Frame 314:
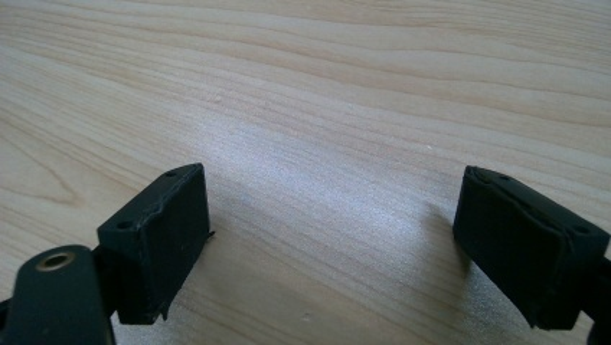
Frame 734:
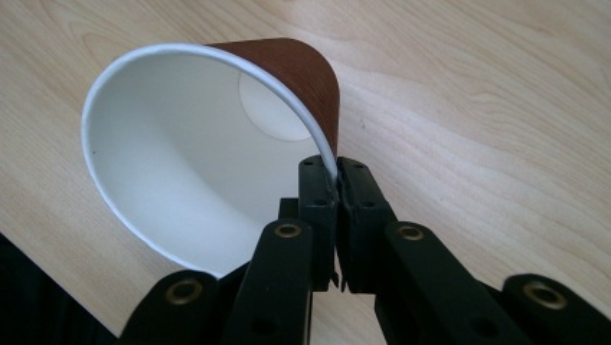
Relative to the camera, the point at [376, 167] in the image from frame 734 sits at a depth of 22 centimetres.
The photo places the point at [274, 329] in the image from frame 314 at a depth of 9 centimetres.
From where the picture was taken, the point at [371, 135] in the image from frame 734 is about 22 centimetres away.
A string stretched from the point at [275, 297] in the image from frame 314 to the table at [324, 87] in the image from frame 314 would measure 8 centimetres.
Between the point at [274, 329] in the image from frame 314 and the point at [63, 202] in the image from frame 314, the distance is 8 centimetres.
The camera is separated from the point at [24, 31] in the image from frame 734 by 23 centimetres.
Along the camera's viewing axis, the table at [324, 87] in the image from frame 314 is 13 centimetres out.
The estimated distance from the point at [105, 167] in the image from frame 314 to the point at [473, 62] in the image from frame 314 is 15 centimetres.
